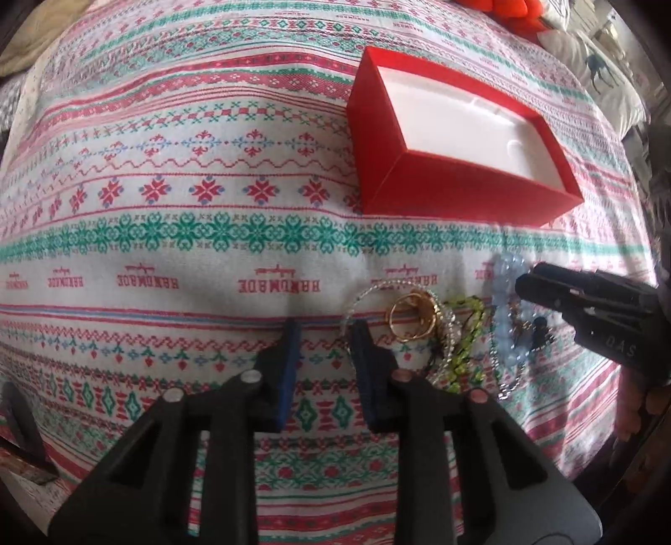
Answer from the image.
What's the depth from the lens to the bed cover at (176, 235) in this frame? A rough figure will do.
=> Depth: 10 centimetres.
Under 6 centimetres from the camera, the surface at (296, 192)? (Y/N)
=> N
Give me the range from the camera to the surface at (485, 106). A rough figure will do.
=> 14 centimetres or so.
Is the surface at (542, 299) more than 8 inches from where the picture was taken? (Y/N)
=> N
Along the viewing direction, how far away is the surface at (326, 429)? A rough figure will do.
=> 10 centimetres or so.
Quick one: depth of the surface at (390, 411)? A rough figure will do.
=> The camera is 7 centimetres from the surface at (390, 411).
